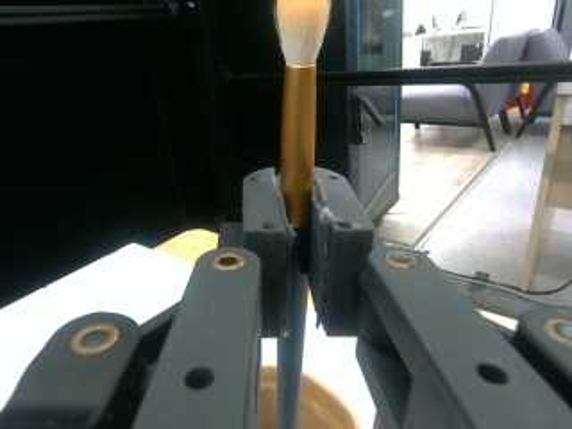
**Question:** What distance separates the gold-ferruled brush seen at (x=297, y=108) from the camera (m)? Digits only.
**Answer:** 0.097

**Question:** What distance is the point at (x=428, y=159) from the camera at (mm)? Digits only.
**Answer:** 2948

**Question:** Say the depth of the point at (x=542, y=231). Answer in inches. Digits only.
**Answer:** 56.0

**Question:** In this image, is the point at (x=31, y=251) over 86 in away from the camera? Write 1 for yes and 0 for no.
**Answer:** 0

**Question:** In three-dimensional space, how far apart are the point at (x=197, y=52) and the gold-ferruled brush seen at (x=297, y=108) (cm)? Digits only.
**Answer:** 122.3

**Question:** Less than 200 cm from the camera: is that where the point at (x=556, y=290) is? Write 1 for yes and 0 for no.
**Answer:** 1

